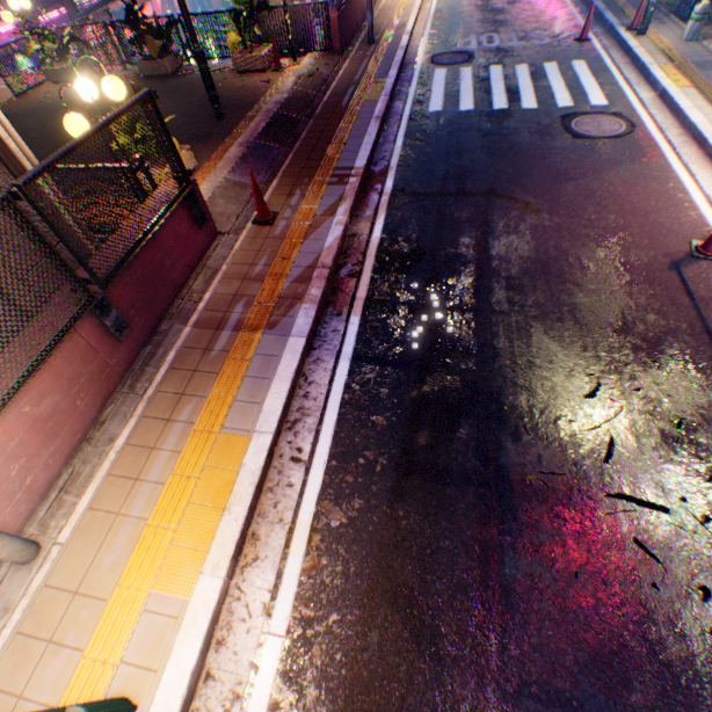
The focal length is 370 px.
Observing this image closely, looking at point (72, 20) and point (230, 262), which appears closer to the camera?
point (230, 262)

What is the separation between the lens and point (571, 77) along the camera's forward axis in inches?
392

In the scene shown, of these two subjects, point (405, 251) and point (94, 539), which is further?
point (405, 251)

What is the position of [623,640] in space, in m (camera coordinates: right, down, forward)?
(2.05, 2.19, 2.85)

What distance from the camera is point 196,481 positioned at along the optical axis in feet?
12.2

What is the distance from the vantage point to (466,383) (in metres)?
4.40

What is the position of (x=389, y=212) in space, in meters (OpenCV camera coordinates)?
(0.59, -2.60, 6.78)

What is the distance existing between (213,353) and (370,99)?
337 inches

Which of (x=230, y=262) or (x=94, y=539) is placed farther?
(x=230, y=262)

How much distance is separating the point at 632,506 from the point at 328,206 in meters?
6.03

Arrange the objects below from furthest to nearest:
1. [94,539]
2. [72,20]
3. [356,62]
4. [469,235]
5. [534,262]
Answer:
[72,20], [356,62], [469,235], [534,262], [94,539]

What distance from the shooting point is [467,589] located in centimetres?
313

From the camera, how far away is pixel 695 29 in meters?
9.94

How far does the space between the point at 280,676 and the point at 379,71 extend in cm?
1368

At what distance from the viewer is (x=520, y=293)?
5.23 metres

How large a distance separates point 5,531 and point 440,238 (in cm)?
637

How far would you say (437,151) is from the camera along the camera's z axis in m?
8.08

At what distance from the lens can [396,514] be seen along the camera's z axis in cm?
356

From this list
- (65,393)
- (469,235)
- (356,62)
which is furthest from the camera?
(356,62)

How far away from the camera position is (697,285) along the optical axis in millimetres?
5030

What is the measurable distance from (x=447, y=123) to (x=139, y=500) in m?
9.71

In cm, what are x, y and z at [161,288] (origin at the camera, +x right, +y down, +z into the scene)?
(-268, -93, 510)

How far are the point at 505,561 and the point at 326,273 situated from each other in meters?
4.21
